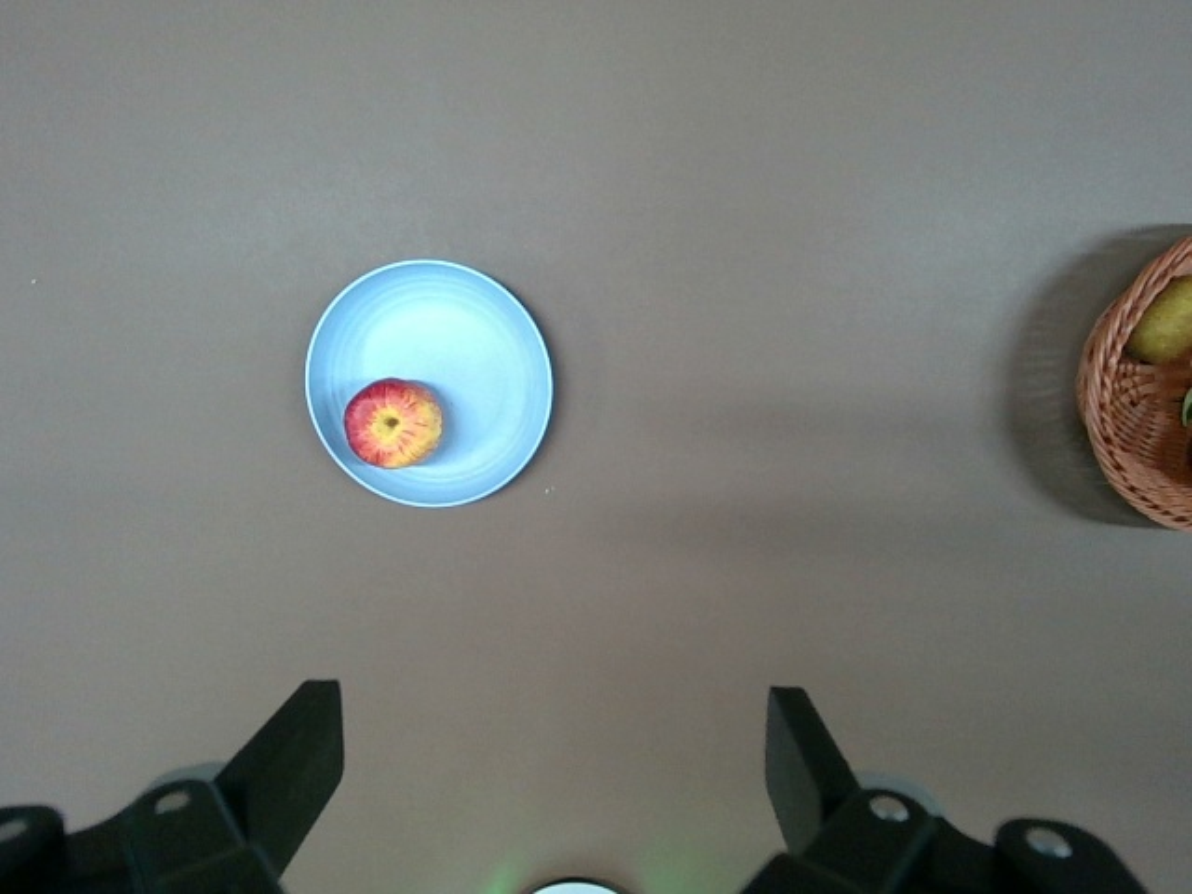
Answer false or true: the apple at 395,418 would be the shorter one if set beside the blue plate at 433,325.
true
Within the frame, could more equal-width items be lined up side by side to the left of the apple than to its right?
no
Which word should not go in the gap of 'in real life, the apple is ___ than the blue plate at 433,325', smaller or bigger?
bigger
If the goal is to get the apple farther from the photo's vertical midline, should I tap its right or left side?
right
